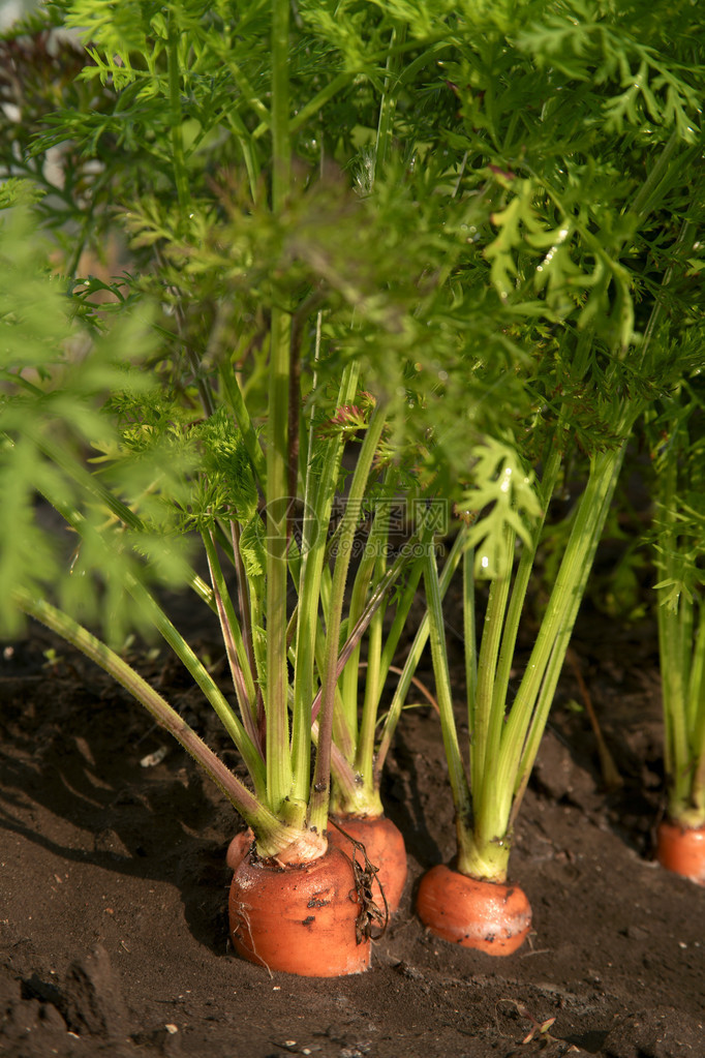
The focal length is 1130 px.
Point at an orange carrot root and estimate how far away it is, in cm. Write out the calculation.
Pixel: (298, 916)
Endpoints: (231, 886), (369, 946)
Size in the image = √((369 − 231)² + (946 − 886)²) = 150 px
Actual size ≈ 4.3 cm
Depth = focal length × actual size ÷ size in the image = 1130 × 4.3 ÷ 150 = 32.4 cm
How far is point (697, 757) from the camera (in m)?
0.427
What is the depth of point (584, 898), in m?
0.407
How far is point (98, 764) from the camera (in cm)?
41.5
